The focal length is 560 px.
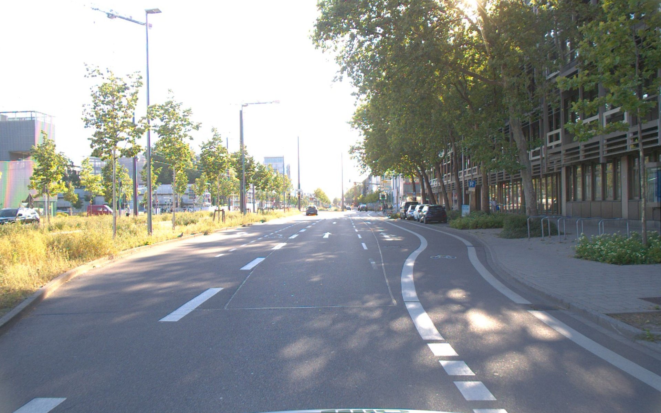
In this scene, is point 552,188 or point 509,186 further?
point 509,186

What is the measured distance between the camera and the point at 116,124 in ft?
59.2

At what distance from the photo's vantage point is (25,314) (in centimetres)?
762

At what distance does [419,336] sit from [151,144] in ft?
58.0

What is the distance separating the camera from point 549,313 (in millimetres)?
8157

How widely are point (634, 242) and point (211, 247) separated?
44.8ft

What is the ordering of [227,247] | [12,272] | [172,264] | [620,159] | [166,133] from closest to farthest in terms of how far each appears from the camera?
1. [12,272]
2. [172,264]
3. [227,247]
4. [166,133]
5. [620,159]

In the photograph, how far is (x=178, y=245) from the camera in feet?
70.2

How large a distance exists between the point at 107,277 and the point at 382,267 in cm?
642

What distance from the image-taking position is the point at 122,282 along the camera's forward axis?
454 inches

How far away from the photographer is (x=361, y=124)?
70.2 metres

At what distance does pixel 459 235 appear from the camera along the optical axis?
27754 millimetres

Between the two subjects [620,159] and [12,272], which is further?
[620,159]

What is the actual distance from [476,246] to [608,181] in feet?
48.9

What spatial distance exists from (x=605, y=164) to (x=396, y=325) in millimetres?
27133

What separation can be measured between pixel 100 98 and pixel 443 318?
15107mm

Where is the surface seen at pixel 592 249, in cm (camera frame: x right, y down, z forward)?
(664, 113, 1438)

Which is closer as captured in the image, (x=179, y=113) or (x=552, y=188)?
(x=179, y=113)

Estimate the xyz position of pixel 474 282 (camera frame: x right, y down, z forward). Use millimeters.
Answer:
(2826, 1535, 11367)

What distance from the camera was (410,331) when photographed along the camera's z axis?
278 inches

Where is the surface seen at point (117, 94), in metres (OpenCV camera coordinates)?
(-6.97, -3.31, 17.78)

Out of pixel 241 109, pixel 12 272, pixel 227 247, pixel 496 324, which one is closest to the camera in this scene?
pixel 496 324

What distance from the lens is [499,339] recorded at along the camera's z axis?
6.47 m
